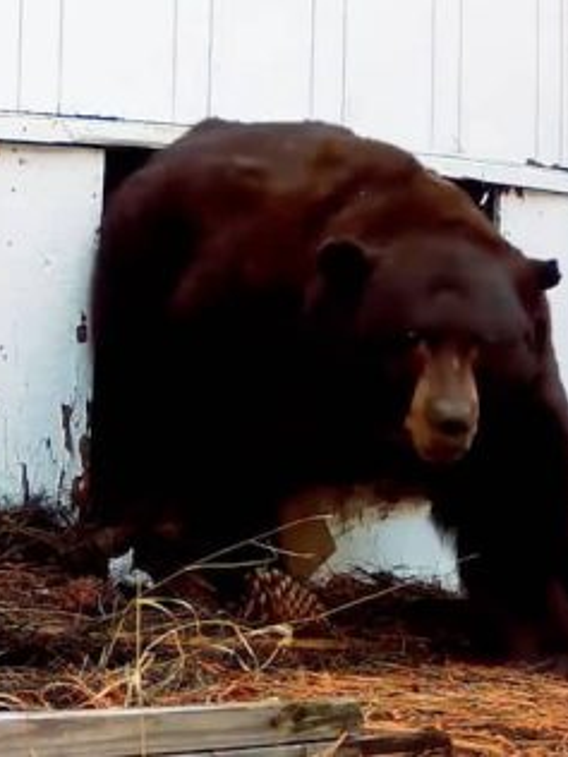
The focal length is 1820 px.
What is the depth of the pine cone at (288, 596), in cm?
441.4
